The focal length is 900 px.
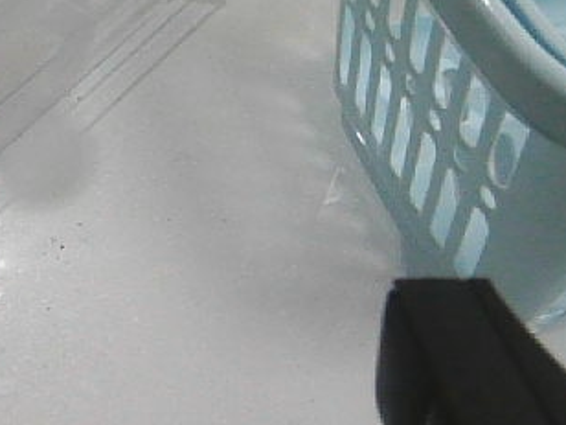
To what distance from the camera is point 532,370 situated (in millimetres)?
95

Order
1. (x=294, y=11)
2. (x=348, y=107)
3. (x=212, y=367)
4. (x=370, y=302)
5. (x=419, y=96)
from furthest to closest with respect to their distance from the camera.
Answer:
(x=294, y=11) > (x=348, y=107) > (x=370, y=302) > (x=212, y=367) > (x=419, y=96)

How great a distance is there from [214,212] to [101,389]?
3.96 inches

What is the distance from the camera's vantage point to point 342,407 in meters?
0.388

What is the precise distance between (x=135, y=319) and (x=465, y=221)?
14.7 cm

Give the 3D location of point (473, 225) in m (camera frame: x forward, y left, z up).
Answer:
(0.361, -0.073, -0.004)

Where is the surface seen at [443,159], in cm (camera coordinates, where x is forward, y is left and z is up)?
(36.1, -6.2, 2.1)

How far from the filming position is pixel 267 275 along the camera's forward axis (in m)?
0.418

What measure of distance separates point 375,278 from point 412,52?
111 mm

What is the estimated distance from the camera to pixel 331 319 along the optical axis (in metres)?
0.410

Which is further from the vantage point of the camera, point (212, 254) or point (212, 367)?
point (212, 254)

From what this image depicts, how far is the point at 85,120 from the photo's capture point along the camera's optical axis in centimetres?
45.7

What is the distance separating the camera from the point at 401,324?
104 millimetres

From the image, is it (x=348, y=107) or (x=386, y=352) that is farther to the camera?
(x=348, y=107)

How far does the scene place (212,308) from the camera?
1.332ft

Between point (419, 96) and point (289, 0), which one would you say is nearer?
point (419, 96)

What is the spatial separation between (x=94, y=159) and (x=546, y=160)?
231mm

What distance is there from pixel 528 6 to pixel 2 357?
0.255m

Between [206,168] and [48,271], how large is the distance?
0.308 ft

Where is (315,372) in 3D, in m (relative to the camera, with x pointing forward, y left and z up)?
(0.395, -0.013, -0.067)

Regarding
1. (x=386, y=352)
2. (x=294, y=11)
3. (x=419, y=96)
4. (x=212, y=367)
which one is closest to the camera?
(x=386, y=352)

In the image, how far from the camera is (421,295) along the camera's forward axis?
0.353 ft

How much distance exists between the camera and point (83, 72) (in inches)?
18.68
